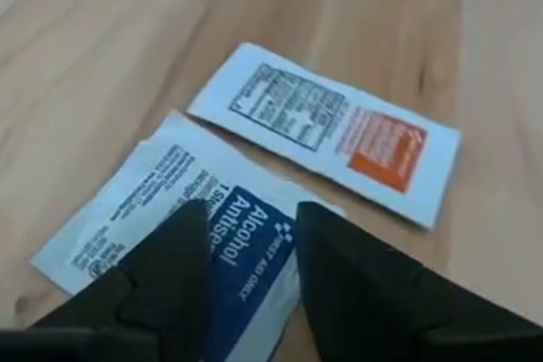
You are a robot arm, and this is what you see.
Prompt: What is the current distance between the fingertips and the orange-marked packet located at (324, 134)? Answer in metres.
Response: 0.033m

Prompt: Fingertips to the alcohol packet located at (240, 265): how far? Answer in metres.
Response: 0.008m

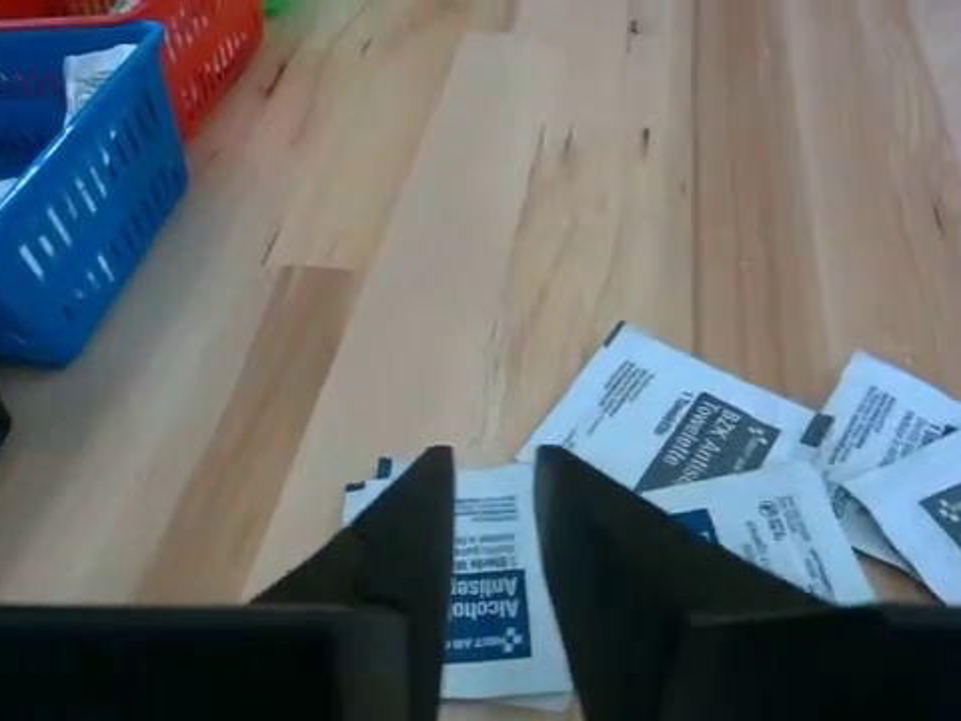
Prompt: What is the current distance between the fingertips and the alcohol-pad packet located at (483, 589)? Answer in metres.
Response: 0.044m

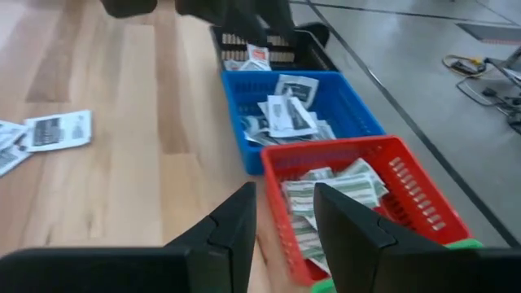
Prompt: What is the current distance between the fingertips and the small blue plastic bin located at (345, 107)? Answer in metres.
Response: 0.236m

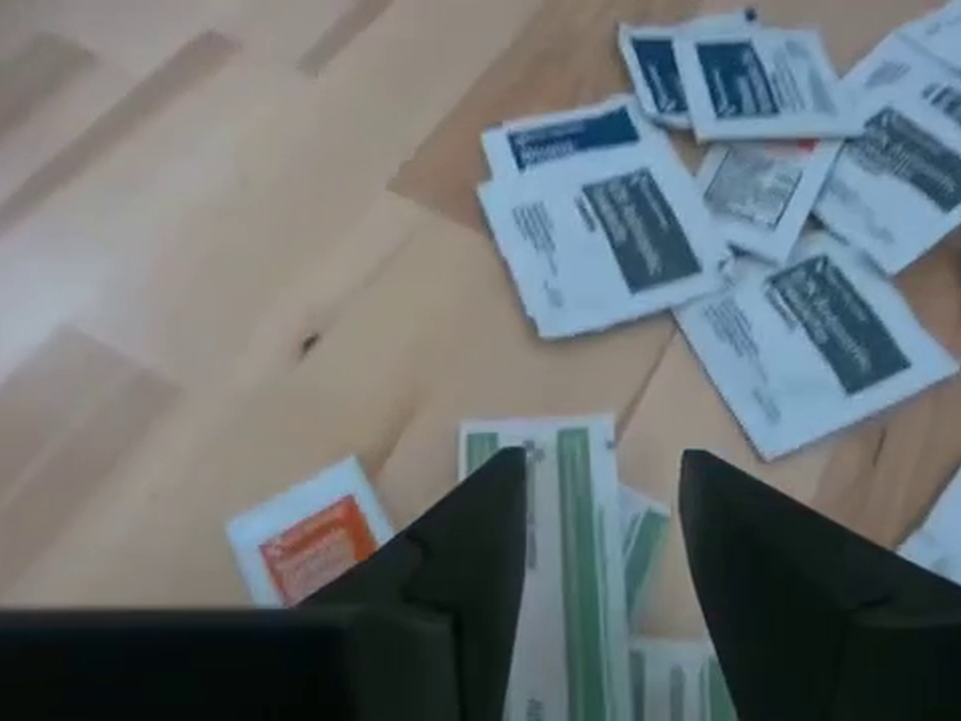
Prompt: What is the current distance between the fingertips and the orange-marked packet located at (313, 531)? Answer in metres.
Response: 0.070m

